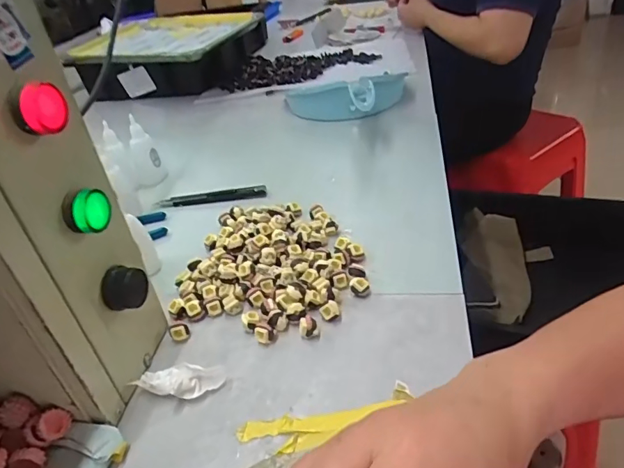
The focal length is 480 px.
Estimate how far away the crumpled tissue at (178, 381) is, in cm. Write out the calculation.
Edge pixels: (141, 376), (223, 384)
True size ≈ 6.1 cm
Size in pixels = √((223 − 141)² + (384 − 376)²) = 82 px
Depth = focal length × true size ÷ size in pixels = 480 × 6.1 ÷ 82 = 35.7 cm
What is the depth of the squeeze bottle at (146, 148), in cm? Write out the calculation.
Edge pixels: (130, 113), (144, 187)
True size ≈ 10.3 cm
Size in pixels = √((144 − 130)² + (187 − 113)²) = 75 px
Depth = focal length × true size ÷ size in pixels = 480 × 10.3 ÷ 75 = 65.9 cm
